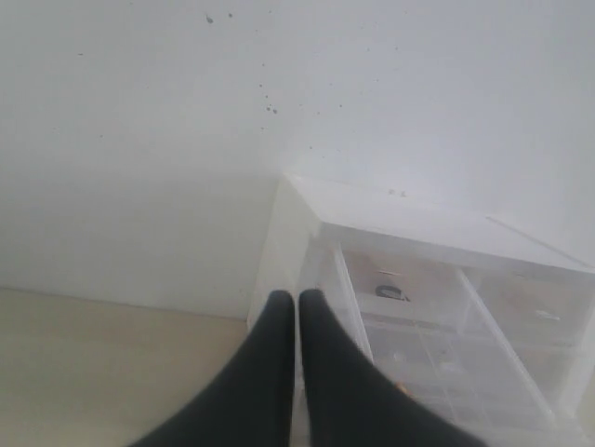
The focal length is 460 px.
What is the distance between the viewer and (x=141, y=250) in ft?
2.083

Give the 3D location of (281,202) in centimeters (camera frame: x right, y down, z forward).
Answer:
(-1.9, 0.0, 58.9)

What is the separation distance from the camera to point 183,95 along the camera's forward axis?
0.589 metres

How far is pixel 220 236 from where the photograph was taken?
64.3 cm

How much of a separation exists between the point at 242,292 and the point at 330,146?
0.811 feet

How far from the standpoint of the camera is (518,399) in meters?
0.512

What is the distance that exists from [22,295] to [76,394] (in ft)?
0.736

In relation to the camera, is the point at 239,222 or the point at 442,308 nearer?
the point at 442,308

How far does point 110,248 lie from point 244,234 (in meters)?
0.182

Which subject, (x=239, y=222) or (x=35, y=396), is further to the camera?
(x=239, y=222)

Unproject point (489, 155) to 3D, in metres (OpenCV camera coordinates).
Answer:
(0.278, -0.067, 0.662)

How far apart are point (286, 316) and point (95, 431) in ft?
1.388

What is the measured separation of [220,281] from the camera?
660 millimetres

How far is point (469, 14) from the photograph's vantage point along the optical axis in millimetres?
606

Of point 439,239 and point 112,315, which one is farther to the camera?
point 112,315

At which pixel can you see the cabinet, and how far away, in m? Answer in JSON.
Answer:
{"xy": [417, 233], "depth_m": 0.455}

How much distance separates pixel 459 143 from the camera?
651mm

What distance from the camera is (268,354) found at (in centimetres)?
8.4
